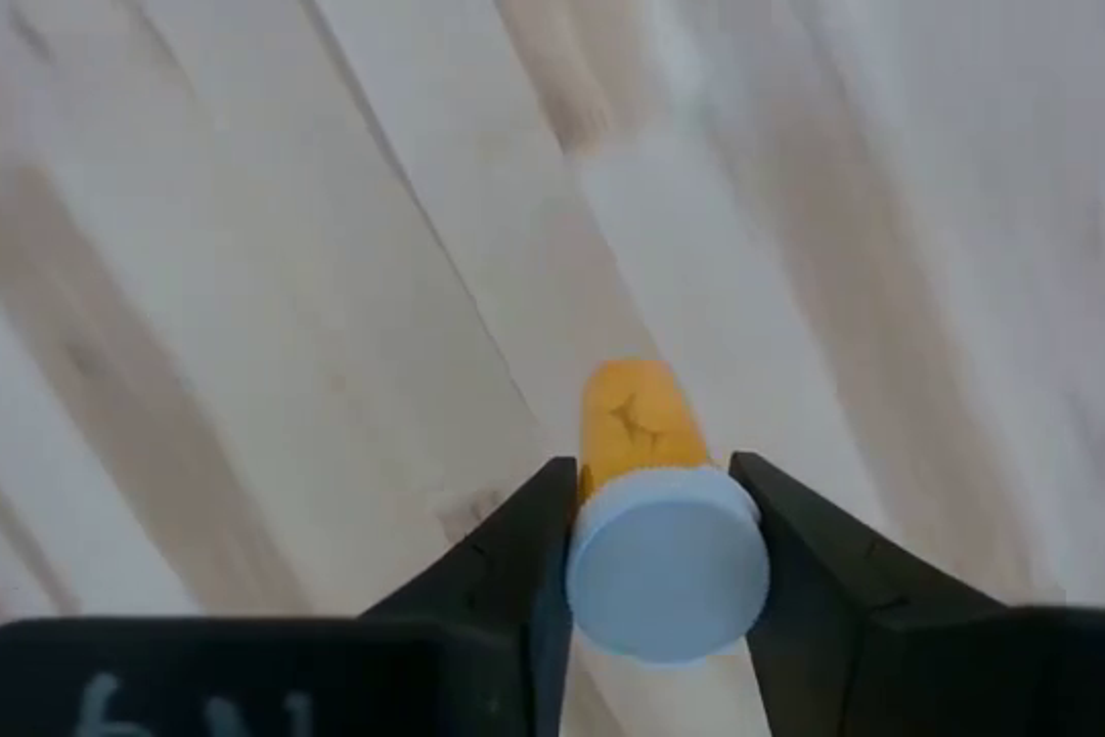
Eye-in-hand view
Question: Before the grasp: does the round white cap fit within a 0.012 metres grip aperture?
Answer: no

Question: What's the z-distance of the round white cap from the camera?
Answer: approx. 0.082 metres

